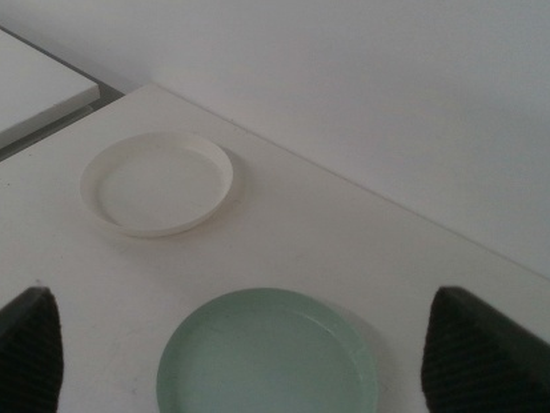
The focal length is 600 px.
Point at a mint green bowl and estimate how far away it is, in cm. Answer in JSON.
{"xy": [268, 353], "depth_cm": 54.7}
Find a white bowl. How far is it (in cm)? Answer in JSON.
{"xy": [156, 183], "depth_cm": 72.4}
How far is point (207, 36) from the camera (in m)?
0.776
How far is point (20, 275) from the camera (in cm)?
63.2
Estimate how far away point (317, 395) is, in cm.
51.6
